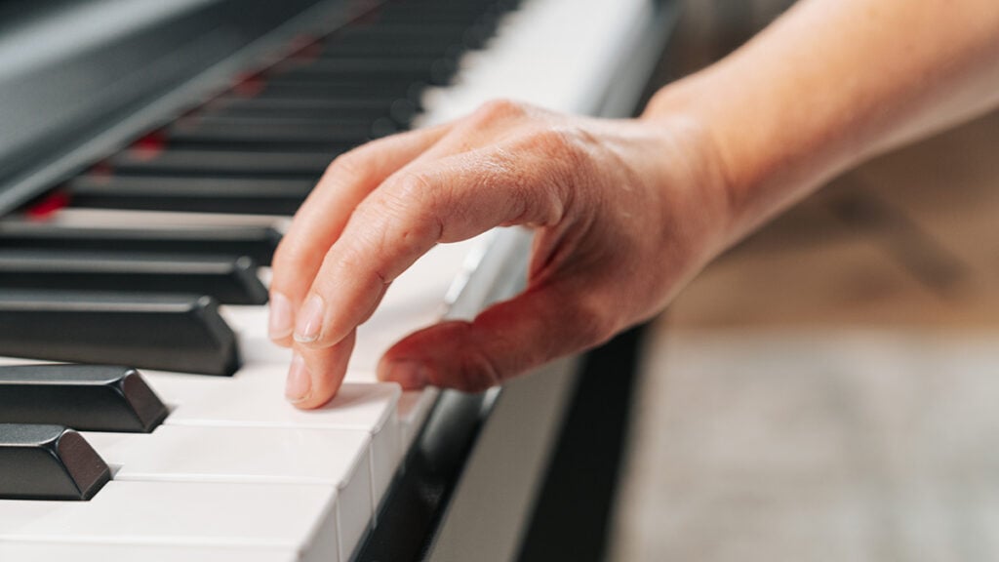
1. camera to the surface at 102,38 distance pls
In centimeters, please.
55.0 centimeters.
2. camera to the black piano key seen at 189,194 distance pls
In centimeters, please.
49.2 centimeters.
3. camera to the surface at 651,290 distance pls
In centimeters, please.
44.2 centimeters.
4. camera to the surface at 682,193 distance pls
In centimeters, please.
44.1 centimeters.
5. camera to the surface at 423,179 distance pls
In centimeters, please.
35.3 centimeters.
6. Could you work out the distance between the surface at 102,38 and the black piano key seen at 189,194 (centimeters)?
8.8 centimeters.
